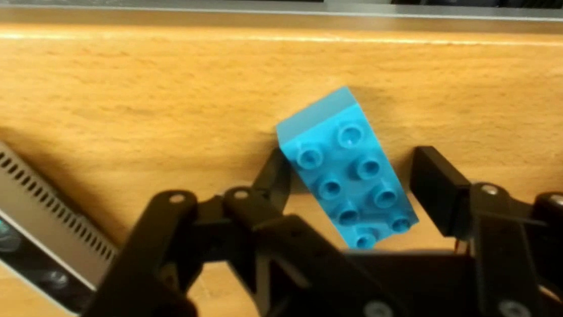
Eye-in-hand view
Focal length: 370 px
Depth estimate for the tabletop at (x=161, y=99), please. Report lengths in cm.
15.0
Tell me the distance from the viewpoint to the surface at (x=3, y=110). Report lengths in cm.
14.8
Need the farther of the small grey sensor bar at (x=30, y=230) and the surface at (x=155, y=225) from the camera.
small grey sensor bar at (x=30, y=230)
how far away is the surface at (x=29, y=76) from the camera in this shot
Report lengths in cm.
14.2
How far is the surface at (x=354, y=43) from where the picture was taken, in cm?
14.2
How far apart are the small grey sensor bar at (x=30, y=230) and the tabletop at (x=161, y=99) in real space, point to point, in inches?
2.9
